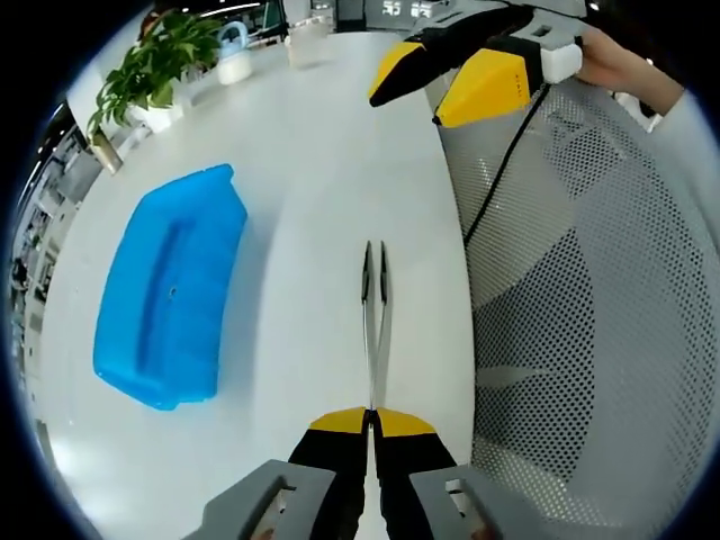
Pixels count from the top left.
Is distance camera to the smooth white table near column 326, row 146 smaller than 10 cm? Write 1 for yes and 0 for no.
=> 0
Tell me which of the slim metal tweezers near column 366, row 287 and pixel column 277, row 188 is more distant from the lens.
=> pixel column 277, row 188
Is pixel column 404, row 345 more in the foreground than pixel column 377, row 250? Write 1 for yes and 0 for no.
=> 1
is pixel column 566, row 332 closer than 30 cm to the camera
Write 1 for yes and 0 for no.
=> 1
